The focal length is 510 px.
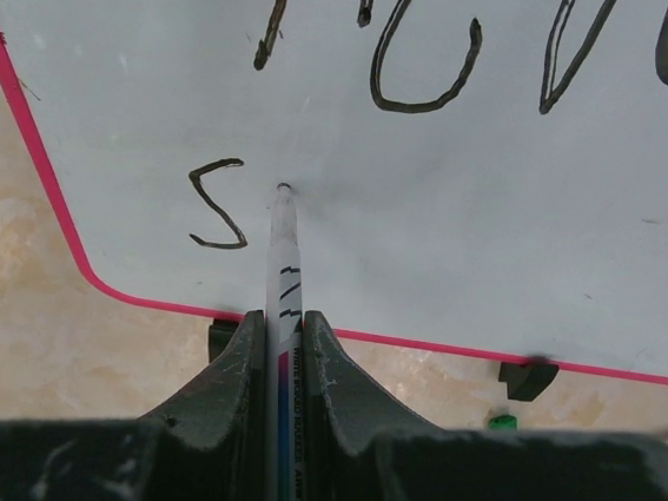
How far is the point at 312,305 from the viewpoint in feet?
0.762

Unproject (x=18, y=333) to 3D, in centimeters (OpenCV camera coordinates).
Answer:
(-16.8, 4.4, 25.9)

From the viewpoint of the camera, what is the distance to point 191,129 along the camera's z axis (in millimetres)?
158

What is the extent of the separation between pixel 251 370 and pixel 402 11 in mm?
93

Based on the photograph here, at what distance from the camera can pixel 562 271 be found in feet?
0.657

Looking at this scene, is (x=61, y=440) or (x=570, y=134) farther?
(x=570, y=134)

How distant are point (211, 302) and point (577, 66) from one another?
6.80 inches

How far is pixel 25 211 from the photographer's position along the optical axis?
0.253m

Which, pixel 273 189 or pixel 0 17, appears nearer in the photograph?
pixel 0 17

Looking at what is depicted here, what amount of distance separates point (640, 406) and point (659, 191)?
0.172m

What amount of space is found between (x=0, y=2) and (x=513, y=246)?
0.584 ft

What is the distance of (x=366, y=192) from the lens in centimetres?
17.5

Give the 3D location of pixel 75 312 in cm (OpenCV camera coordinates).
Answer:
(-13.7, 3.3, 26.0)

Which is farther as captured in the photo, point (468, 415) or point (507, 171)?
point (468, 415)

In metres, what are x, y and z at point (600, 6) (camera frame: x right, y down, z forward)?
(0.062, -0.057, 0.122)

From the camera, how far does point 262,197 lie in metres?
0.180

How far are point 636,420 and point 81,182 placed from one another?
303 millimetres

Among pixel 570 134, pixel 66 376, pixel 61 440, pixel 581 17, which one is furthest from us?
pixel 66 376

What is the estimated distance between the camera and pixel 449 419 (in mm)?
281

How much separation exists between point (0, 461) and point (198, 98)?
0.134 meters

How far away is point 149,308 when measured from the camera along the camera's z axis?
263mm

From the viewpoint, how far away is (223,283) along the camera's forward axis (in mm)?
223

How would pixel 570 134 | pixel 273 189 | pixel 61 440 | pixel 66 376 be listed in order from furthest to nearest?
pixel 66 376
pixel 273 189
pixel 570 134
pixel 61 440
